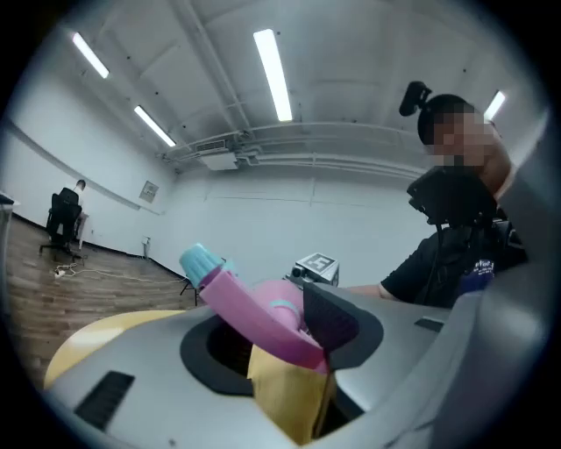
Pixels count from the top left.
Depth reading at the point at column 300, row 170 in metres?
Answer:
3.05
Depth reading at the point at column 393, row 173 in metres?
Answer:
2.17
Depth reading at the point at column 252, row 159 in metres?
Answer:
2.87
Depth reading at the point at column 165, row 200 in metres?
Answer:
3.75
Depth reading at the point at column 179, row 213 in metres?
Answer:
3.50
